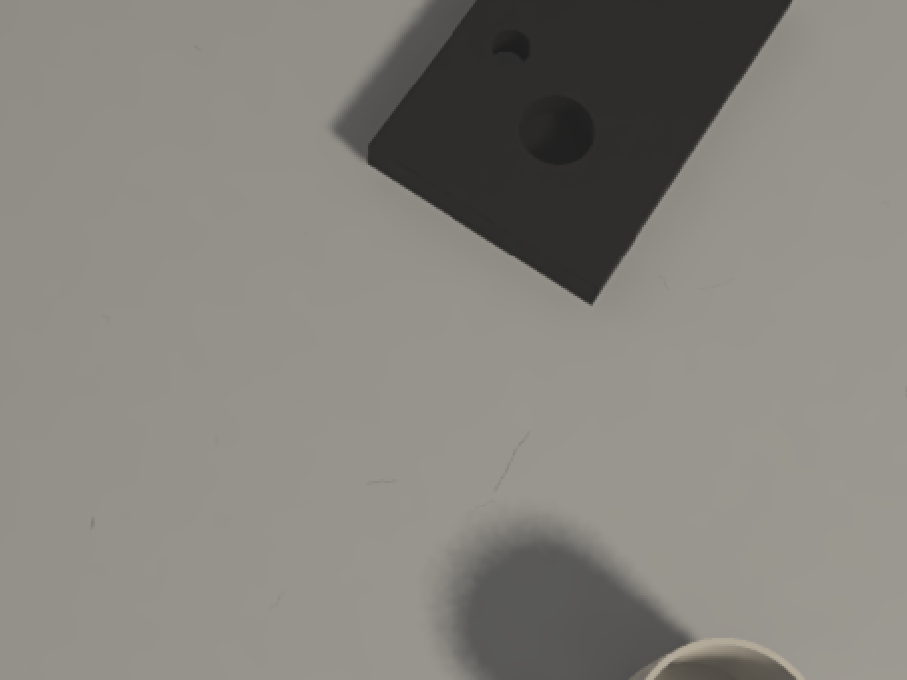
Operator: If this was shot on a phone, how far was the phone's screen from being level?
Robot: ~18 deg
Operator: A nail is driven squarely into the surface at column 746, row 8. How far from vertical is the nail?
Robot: ~0 deg
